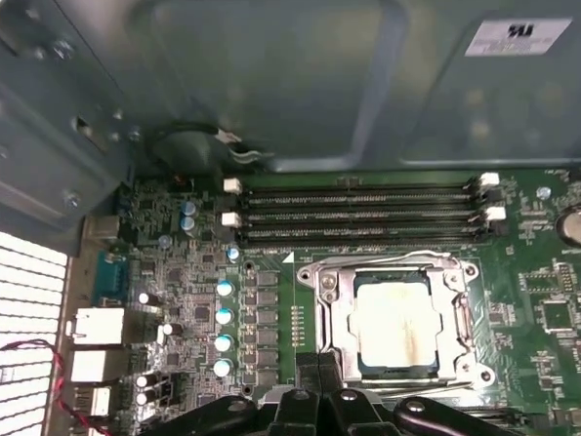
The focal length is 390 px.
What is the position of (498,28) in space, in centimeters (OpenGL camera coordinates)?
(7.1, 6.5, -13.0)

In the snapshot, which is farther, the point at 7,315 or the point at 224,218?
the point at 224,218

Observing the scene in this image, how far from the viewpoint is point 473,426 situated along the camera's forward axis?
3.84 inches

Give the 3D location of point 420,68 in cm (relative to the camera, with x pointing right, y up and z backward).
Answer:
(5.1, 5.8, -15.0)

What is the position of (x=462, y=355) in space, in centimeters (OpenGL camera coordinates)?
(9.0, -7.2, -20.1)

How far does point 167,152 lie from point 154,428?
143 millimetres

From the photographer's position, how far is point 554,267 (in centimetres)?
21.9

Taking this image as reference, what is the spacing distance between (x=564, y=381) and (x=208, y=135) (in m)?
0.227

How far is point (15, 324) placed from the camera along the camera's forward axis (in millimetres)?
152

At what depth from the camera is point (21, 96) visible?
0.400ft

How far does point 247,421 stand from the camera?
3.94 inches

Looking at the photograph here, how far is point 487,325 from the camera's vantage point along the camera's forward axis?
21.1 cm

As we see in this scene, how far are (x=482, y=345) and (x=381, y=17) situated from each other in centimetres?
17.5

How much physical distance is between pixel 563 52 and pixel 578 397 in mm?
173

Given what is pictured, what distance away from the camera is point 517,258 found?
22.1 centimetres

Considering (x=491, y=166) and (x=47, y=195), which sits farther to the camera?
(x=491, y=166)

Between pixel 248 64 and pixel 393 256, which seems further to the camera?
pixel 393 256

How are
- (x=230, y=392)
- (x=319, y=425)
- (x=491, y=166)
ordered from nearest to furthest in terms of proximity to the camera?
(x=319, y=425) → (x=230, y=392) → (x=491, y=166)

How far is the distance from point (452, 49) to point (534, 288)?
0.149 meters

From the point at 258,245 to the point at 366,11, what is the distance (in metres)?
0.137

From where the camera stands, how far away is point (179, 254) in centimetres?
22.6

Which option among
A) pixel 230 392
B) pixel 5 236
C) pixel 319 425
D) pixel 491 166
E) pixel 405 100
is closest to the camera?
pixel 319 425

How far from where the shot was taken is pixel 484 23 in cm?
12.8
